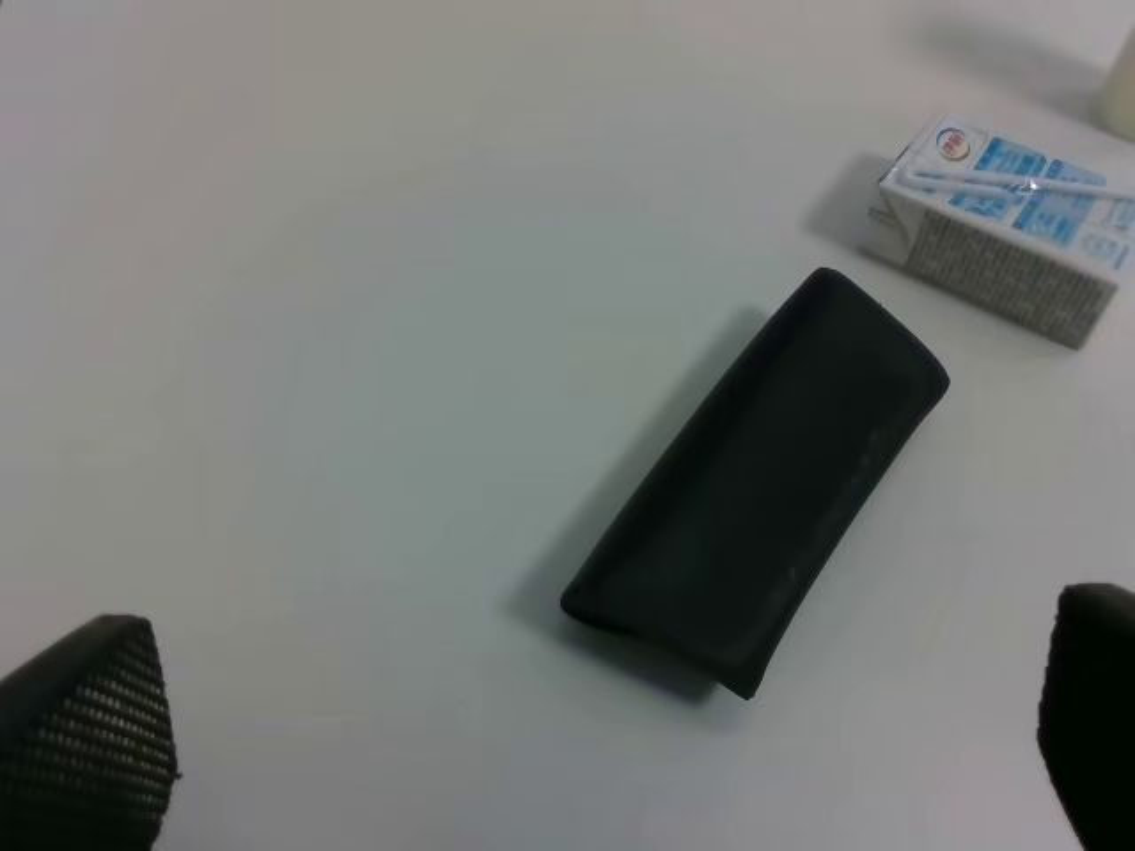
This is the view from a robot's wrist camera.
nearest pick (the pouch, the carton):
The pouch.
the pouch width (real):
70 mm.
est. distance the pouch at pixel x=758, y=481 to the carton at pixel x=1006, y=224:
168 mm.
